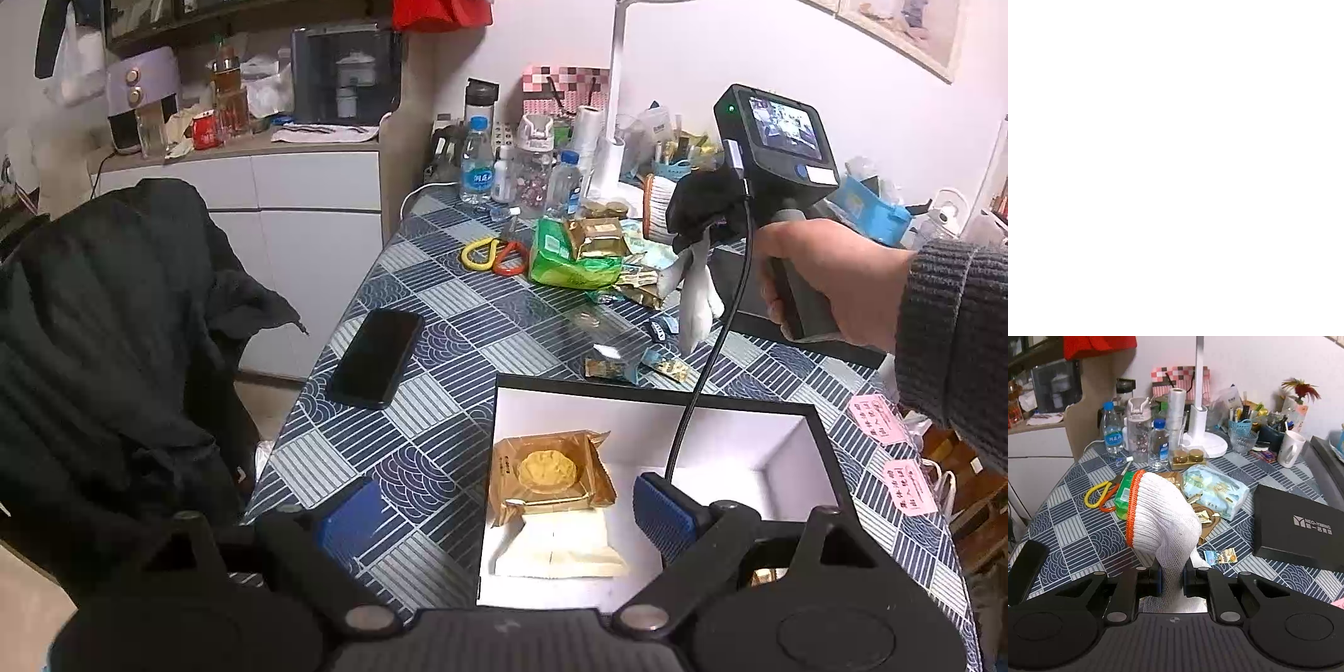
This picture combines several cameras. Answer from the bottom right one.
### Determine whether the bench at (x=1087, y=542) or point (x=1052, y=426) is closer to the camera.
The bench at (x=1087, y=542).

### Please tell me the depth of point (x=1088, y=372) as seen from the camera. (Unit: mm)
581 mm.

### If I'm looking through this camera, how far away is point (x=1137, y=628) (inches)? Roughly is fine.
2 in.

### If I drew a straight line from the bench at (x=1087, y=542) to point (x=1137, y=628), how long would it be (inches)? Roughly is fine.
15 in.

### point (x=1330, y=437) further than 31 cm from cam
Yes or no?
Yes.

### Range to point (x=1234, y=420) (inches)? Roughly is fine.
26 in.

